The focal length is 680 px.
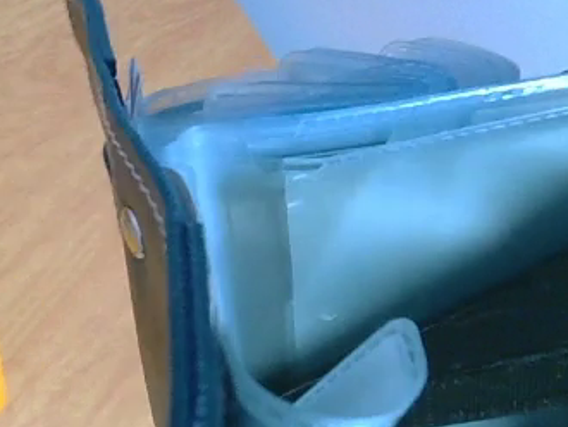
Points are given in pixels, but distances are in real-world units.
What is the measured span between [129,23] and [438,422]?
557mm

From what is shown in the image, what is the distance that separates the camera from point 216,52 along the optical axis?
0.663 m

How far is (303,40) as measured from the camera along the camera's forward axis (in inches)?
29.71

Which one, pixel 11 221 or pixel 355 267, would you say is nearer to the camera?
pixel 355 267

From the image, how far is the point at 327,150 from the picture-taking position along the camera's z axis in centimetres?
8.1

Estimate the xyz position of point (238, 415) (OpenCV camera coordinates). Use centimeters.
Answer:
(-0.4, 1.9, 6.1)

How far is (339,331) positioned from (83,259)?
40.7 centimetres

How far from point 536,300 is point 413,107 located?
0.030 m

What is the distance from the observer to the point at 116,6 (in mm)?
585

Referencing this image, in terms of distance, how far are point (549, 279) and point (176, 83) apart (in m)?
0.547

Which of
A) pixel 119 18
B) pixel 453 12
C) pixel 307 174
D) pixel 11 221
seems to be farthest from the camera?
pixel 453 12

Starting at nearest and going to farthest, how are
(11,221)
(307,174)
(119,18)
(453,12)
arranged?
(307,174)
(11,221)
(119,18)
(453,12)

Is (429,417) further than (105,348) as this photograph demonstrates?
No

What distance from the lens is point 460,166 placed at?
87mm

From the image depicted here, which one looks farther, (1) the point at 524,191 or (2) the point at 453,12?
(2) the point at 453,12

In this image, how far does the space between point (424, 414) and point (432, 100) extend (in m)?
0.041

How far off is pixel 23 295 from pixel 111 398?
0.094 metres

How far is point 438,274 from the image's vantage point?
0.306ft

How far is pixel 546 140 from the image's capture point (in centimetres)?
8.9

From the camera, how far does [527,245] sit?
0.311 ft

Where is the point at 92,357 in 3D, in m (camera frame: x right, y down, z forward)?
(-0.133, 0.099, 0.448)

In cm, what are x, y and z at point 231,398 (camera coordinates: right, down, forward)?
(-0.5, 1.7, 6.2)

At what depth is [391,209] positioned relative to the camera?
0.287 feet
